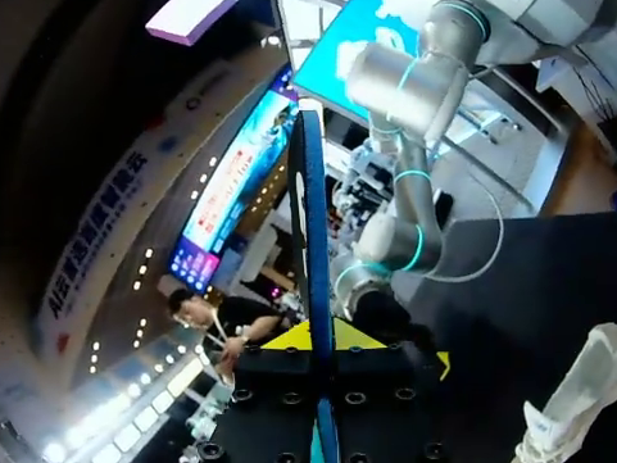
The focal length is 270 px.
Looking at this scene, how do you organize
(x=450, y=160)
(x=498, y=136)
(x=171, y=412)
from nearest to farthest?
1. (x=498, y=136)
2. (x=450, y=160)
3. (x=171, y=412)

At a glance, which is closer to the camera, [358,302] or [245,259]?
[358,302]

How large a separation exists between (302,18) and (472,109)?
2.43 meters

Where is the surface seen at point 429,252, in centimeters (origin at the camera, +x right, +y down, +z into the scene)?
(23.5, 4.3, 49.5)

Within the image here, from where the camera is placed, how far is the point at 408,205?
518 millimetres

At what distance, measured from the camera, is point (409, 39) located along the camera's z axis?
4.208ft

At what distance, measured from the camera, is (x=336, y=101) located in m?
1.46

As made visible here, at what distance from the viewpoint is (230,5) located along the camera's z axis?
161.7 cm

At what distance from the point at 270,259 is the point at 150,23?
585.9 centimetres

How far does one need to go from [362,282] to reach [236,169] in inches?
257.67

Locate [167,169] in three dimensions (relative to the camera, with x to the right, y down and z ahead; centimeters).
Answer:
(-299.0, -124.3, 506.7)

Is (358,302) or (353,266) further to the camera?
(353,266)

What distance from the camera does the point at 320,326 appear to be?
87 mm

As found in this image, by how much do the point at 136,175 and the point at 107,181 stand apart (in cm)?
96.0

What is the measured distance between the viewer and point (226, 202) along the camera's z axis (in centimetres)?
663.4

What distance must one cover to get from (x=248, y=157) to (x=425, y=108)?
6.57 meters

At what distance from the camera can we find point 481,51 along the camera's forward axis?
0.40 metres

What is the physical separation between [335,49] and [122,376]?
782.0 cm

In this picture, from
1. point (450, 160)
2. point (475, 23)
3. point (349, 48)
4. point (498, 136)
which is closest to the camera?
point (475, 23)

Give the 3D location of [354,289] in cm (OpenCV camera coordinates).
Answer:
(7.9, 10.1, 46.2)

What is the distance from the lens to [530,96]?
1.23 meters

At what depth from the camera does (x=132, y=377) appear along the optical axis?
5.10m

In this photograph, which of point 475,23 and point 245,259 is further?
point 245,259
